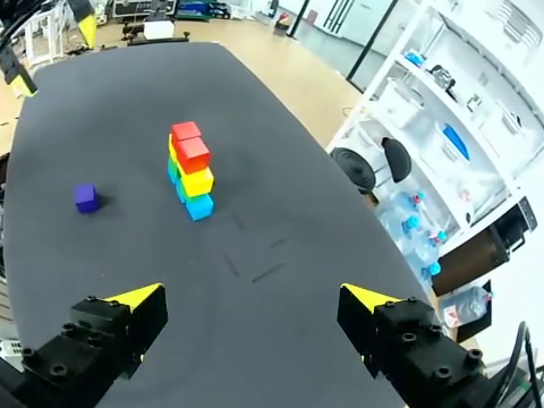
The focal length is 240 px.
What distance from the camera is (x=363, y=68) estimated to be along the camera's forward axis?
2939mm

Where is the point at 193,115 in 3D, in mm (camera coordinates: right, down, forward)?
(-166, -191, 467)

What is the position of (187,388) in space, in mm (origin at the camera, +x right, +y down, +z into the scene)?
(-98, 222, 211)

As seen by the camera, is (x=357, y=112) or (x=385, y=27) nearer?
(x=357, y=112)

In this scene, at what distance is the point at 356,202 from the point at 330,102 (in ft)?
7.586

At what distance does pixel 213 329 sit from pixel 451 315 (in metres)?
1.864

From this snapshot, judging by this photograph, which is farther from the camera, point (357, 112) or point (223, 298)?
point (357, 112)

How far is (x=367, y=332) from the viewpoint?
7.8 centimetres

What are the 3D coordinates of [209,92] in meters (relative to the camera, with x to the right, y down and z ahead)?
(-0.153, -0.277, 0.533)

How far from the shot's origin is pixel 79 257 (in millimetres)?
240

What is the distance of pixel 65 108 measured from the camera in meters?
0.348

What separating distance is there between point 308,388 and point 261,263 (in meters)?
0.202

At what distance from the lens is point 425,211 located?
130.6 centimetres

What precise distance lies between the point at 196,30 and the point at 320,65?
1.897m

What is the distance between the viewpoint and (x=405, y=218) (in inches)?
45.06

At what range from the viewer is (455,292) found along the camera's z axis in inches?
54.41

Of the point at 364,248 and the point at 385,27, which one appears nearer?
the point at 364,248

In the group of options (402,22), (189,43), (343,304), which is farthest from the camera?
(402,22)

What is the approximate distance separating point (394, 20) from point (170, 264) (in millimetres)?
3612

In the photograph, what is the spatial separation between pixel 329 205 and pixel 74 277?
45.1 centimetres

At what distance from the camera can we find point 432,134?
1162 millimetres

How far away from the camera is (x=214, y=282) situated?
0.302m

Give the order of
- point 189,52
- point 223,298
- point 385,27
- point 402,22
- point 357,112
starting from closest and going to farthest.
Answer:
point 223,298 < point 189,52 < point 357,112 < point 402,22 < point 385,27
